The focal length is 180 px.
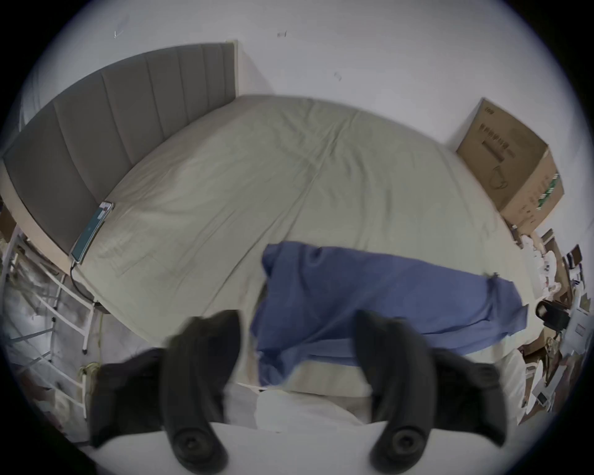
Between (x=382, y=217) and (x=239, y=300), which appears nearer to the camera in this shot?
(x=239, y=300)

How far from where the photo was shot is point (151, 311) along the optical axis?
172 mm

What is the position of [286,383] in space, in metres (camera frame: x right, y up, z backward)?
(-0.012, -0.165, -0.156)

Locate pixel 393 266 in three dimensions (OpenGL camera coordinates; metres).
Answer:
(0.147, -0.043, -0.242)

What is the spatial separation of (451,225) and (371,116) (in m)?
0.731

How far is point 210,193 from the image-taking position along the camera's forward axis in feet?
0.987

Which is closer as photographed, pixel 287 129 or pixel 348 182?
pixel 348 182

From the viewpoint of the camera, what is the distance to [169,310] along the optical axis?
17.9 centimetres

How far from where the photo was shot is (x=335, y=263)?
23.7cm

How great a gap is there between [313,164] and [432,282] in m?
0.341

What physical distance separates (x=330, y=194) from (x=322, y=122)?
0.418 meters

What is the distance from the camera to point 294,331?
183 mm

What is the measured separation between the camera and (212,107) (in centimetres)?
62.6

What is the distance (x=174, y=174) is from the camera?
13.01 inches

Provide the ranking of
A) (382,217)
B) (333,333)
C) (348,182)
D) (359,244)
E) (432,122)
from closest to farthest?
(333,333)
(359,244)
(382,217)
(348,182)
(432,122)

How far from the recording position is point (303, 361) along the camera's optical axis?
0.562 ft

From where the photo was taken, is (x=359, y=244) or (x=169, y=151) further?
(x=169, y=151)

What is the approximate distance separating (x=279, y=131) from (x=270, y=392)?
59.9 cm

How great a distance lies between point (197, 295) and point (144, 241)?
0.491ft

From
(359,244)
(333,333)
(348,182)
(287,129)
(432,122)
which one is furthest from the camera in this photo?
(432,122)

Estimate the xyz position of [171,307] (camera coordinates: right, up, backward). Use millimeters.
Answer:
(-165, -91, -181)

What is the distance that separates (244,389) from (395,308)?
0.728ft

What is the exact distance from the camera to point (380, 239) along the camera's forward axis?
282mm
